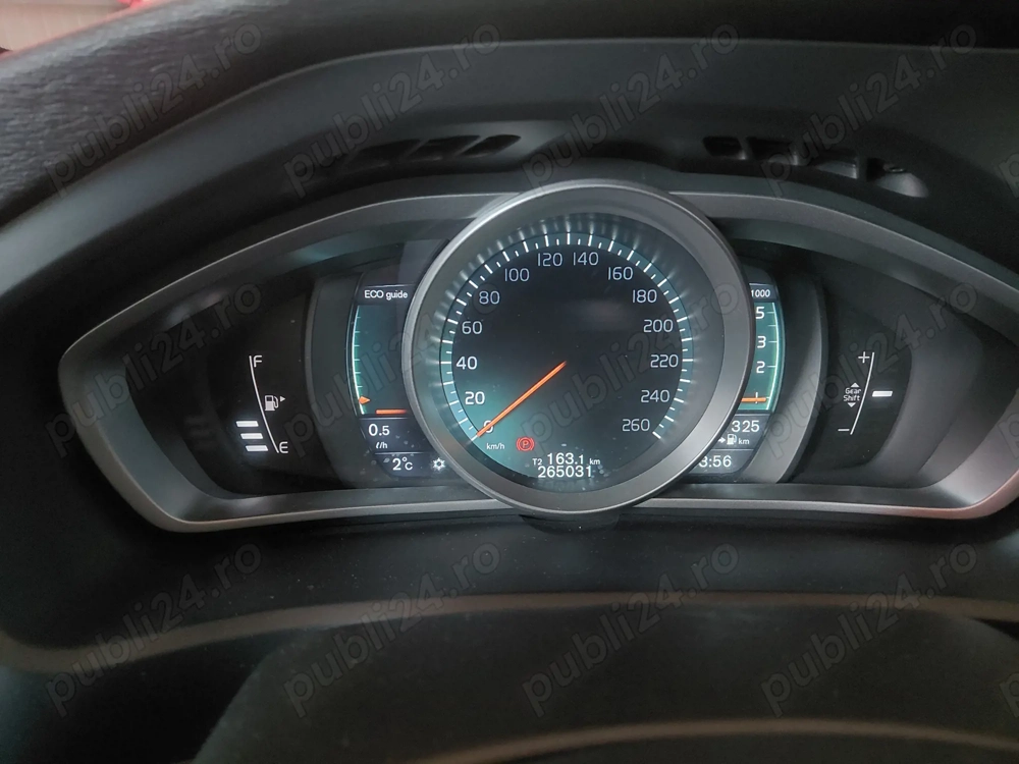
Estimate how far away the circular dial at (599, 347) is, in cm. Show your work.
Opposite edges: (401, 347), (755, 347)
True size ~ 13.5 cm
Apparent size = 755 - 401 = 354 px
Focal length ~ 740 px
Depth = focal length * true size / apparent size = 740 * 13.5 / 354 = 28.2 cm
